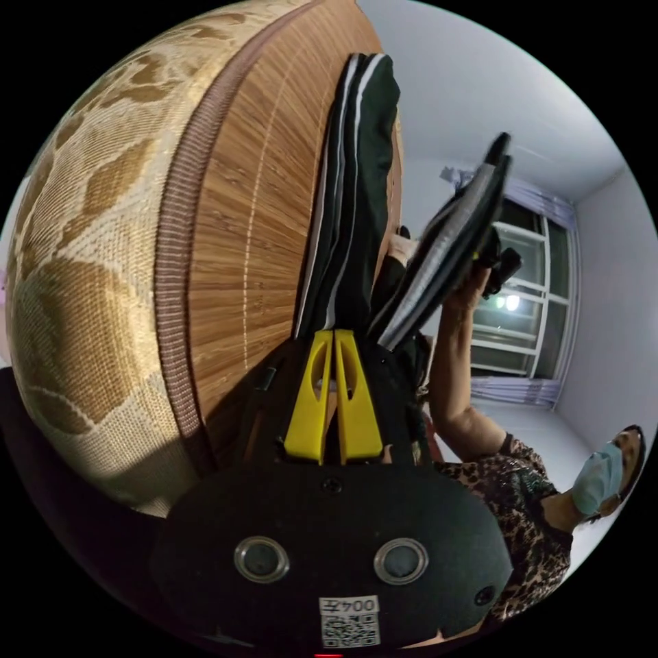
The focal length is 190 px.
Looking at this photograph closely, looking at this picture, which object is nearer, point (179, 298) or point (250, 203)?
point (179, 298)

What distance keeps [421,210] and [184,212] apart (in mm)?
3001

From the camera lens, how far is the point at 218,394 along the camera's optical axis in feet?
0.337

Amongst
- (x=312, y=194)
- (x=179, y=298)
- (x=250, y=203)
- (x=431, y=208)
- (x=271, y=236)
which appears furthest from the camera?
(x=431, y=208)

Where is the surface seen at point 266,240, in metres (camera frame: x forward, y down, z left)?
(0.123, -0.066, 0.045)

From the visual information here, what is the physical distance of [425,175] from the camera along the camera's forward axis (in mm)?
2011

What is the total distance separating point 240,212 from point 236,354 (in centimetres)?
8.7

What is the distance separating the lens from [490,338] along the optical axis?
247.1 centimetres

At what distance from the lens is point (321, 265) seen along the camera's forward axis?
18.9 cm

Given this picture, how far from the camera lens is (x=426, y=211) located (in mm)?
2168

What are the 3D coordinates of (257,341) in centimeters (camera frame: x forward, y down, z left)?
(13.4, 0.5, 5.3)

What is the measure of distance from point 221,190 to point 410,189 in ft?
10.109

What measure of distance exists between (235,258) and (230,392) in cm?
8.4

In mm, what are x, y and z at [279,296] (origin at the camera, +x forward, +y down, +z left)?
(154, -32, 42)

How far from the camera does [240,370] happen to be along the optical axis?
0.121 metres

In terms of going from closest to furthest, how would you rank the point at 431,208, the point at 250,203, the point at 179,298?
the point at 179,298
the point at 250,203
the point at 431,208

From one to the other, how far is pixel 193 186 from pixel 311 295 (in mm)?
140

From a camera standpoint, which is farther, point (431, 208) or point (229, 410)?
point (431, 208)

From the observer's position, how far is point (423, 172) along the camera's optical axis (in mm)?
2006

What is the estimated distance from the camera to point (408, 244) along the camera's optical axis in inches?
32.04

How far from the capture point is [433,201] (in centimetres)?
211.5

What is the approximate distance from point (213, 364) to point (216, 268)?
0.054 meters

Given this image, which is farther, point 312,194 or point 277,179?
point 312,194
